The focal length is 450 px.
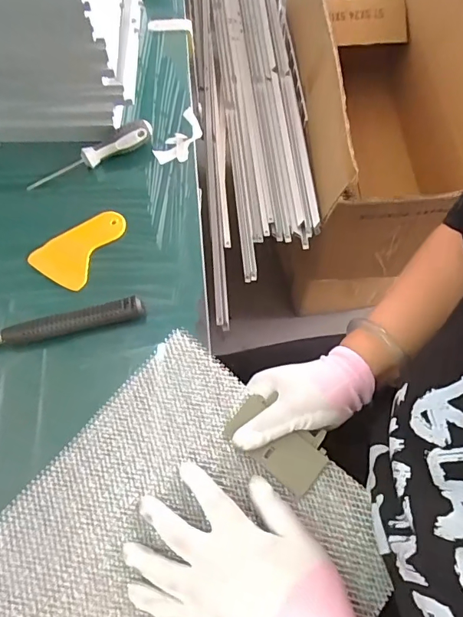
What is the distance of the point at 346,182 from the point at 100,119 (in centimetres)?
33.5

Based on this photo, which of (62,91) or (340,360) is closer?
(340,360)

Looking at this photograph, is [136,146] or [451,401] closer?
[451,401]

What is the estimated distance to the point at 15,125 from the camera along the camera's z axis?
52.7 cm

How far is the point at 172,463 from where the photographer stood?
38.7cm

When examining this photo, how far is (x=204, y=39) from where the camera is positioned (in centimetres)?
87.6

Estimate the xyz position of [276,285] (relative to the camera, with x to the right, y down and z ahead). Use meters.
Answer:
(0.121, -0.061, 1.204)

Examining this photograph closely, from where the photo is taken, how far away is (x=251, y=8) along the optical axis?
0.895 m

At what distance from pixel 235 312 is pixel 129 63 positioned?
0.755 meters

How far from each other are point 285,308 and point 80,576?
94.8 centimetres

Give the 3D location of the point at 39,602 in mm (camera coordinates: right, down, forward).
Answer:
(-149, 228, 346)

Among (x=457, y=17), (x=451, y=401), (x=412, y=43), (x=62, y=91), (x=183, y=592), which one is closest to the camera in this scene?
(x=451, y=401)

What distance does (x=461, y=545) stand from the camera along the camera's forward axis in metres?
0.227

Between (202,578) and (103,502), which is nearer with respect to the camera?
(202,578)

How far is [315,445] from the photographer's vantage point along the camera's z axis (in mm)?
387

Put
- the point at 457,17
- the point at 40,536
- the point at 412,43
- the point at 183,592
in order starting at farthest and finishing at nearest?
the point at 412,43, the point at 457,17, the point at 40,536, the point at 183,592

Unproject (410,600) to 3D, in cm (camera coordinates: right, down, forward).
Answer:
(10.3, 16.8, 25.7)

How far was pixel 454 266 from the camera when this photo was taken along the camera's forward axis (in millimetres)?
407

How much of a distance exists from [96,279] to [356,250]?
46.3 cm

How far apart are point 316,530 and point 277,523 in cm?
4.2

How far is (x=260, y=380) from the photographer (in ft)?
1.350

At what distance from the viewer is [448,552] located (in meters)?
0.227

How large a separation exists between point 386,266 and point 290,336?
0.425 meters
